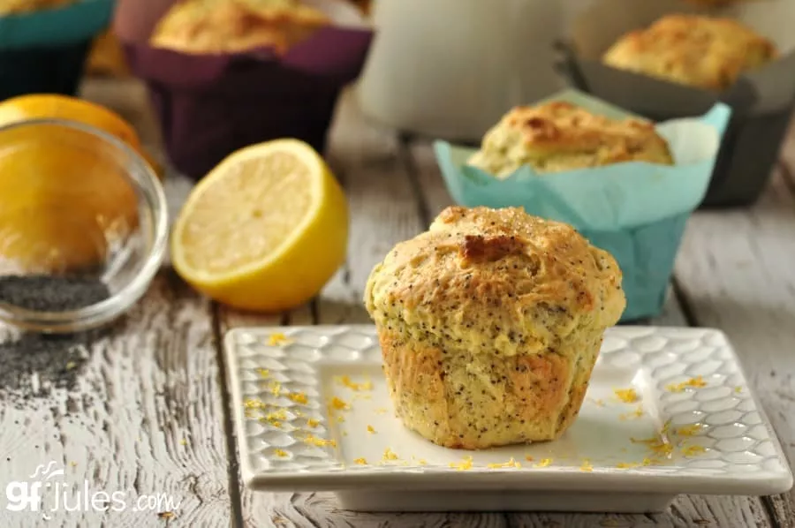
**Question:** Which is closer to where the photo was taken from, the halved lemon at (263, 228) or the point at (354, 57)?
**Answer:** The halved lemon at (263, 228)

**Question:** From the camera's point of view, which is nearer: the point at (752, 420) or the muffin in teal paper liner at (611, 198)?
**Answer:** The point at (752, 420)

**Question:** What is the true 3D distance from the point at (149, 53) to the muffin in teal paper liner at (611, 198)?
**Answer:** Approximately 0.202 metres

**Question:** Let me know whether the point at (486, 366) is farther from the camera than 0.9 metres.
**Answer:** No

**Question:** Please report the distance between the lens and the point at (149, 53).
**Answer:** Approximately 0.695 metres

